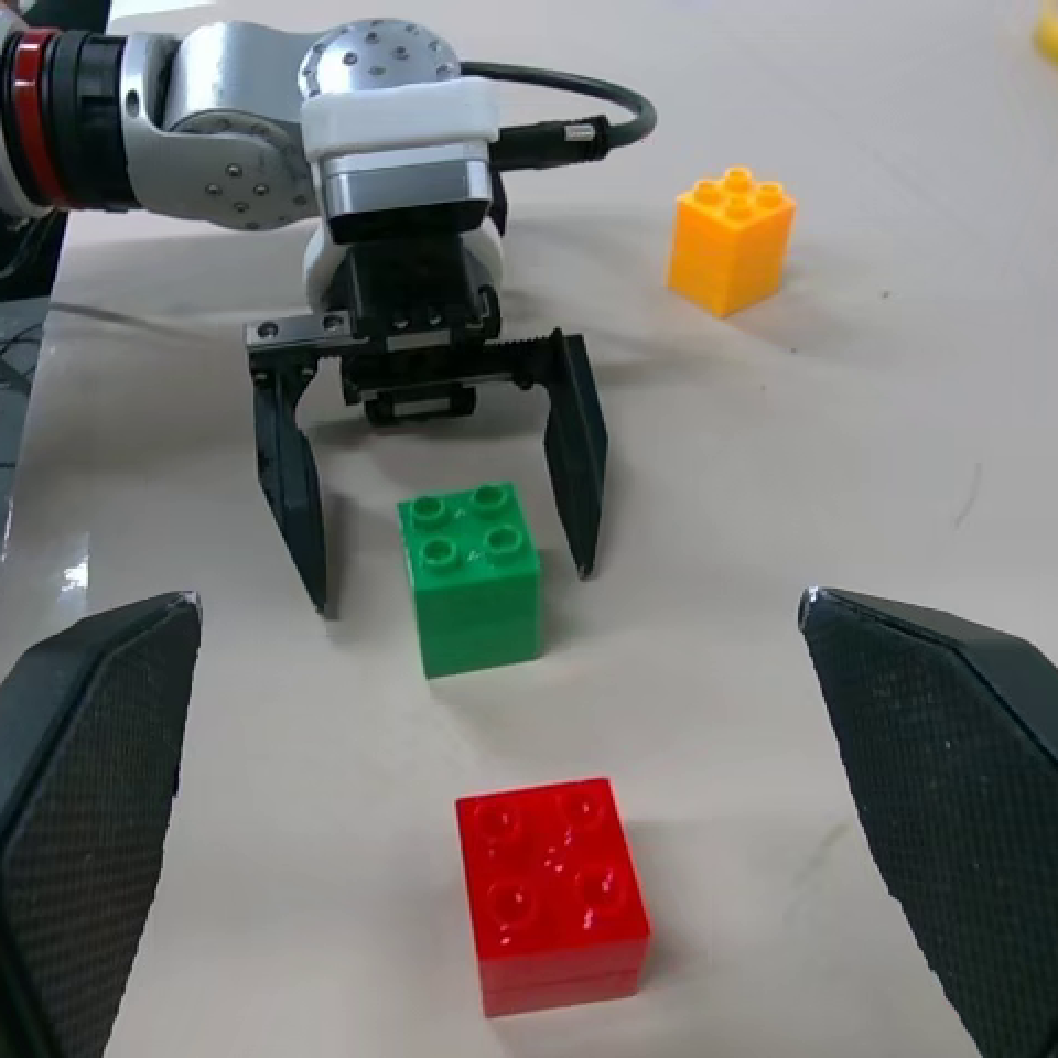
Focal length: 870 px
<question>The red cube located at (556, 893): how wide?
Options: 3.2 cm | 1.7 cm | 5.9 cm | 10.9 cm</question>
<answer>3.2 cm</answer>
<question>Could you tell me how long the red cube located at (556, 893) is in the real world?
Options: 2.3 cm | 1.2 cm | 4.6 cm | 0.6 cm</question>
<answer>4.6 cm</answer>
